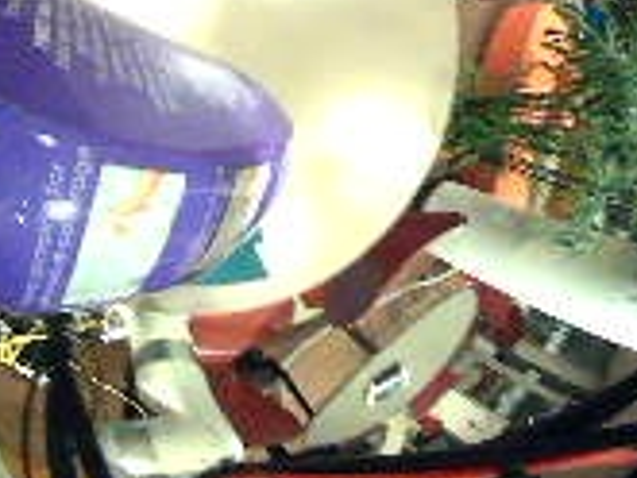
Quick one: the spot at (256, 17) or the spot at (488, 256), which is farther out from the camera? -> the spot at (488, 256)
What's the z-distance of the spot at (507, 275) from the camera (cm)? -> ~164.5 centimeters
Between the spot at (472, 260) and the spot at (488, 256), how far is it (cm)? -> ~11.3 centimeters
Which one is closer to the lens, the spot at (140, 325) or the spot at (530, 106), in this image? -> the spot at (140, 325)
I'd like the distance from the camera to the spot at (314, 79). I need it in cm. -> ~38.9 centimeters
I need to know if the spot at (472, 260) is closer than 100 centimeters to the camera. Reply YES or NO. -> NO
